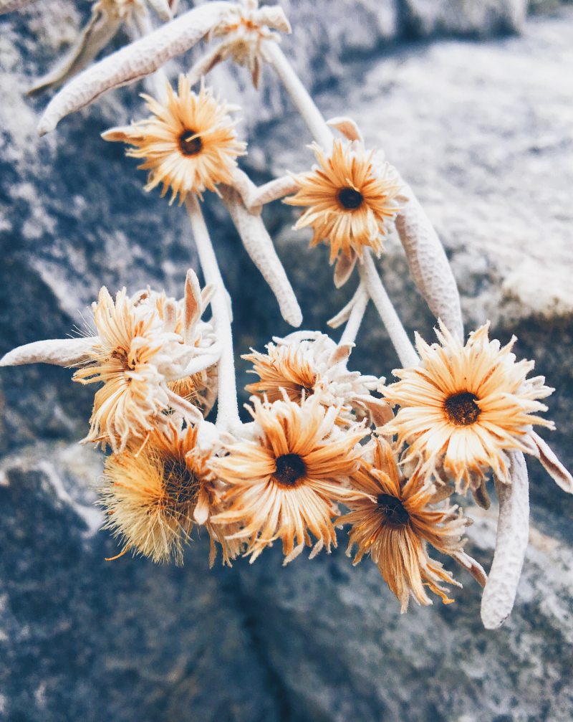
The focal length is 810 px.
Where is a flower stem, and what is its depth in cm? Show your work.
Position in the image: (367, 262)
Edge pixels: (273, 42), (410, 366)
Size in pixels = √((410 − 273)² + (366 − 42)²) = 352 px
True size ≈ 6.5 cm
Distance = focal length × true size ÷ size in pixels = 810 × 6.5 ÷ 352 = 15.0 cm
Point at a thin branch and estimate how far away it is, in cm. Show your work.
Position in the image: (219, 317)
Edge pixels: (191, 193), (232, 427)
Size in pixels = √((232 − 191)² + (427 − 193)²) = 238 px
True size ≈ 4.2 cm
Distance = focal length × true size ÷ size in pixels = 810 × 4.2 ÷ 238 = 14.3 cm
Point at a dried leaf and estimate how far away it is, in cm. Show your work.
Position in the image: (82, 50)
Edge pixels: (33, 95), (116, 16)
Size in pixels = √((116 − 33)² + (95 − 16)²) = 115 px
True size ≈ 2.3 cm
Distance = focal length × true size ÷ size in pixels = 810 × 2.3 ÷ 115 = 16.2 cm
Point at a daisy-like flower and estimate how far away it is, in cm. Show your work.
Position in the image: (468, 408)
Edge pixels: (393, 372), (569, 477)
Size in pixels = √((569 − 393)² + (477 − 372)²) = 205 px
True size ≈ 3.0 cm
Distance = focal length × true size ÷ size in pixels = 810 × 3.0 ÷ 205 = 11.9 cm
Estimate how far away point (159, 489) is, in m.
0.124
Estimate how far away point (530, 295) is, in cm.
15.7
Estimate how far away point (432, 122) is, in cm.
20.2
